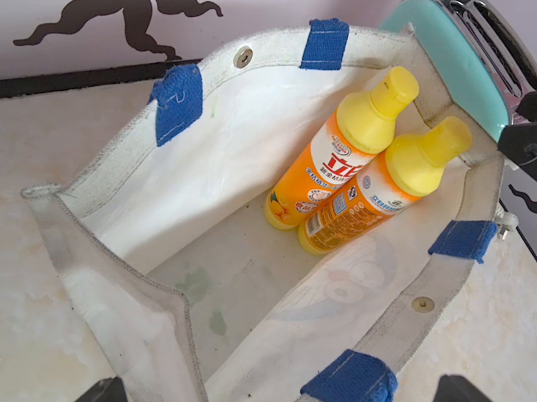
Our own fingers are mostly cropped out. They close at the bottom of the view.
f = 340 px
The up/down offset of the tall orange plastic dish-soap bottle @ (356, 133) from the tool axis, in the gripper's own frame, is 1.3 cm up.
Compared with the jaws, the orange dish soap bottle @ (400, 176) is off to the right.
In the left-right direction, the bag @ (181, 246) is displaced from the claw by 10.6 cm to the left.
